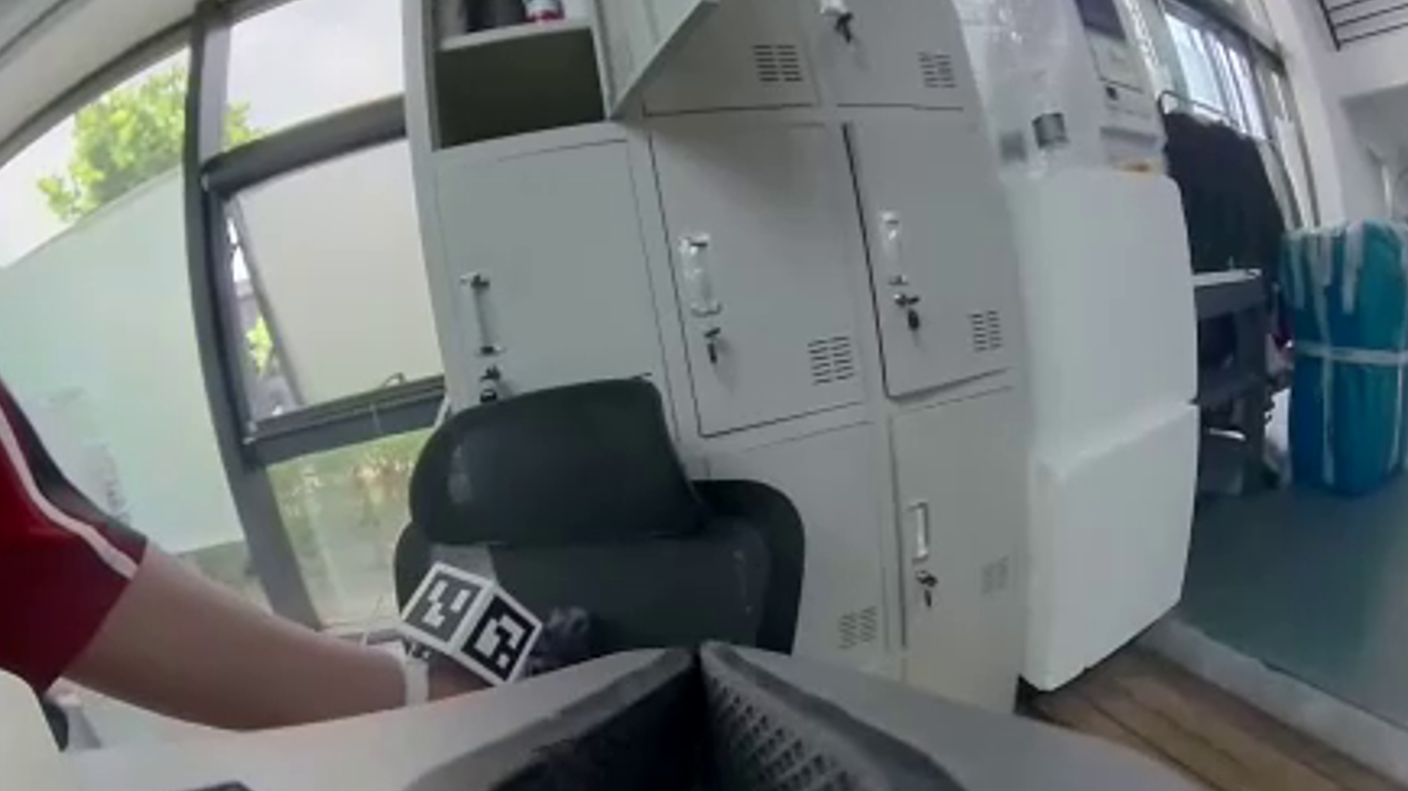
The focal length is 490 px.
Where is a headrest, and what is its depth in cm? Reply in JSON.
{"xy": [566, 465], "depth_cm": 51.7}
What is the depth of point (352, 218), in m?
1.229
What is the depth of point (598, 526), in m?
0.520
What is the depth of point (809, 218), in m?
0.657
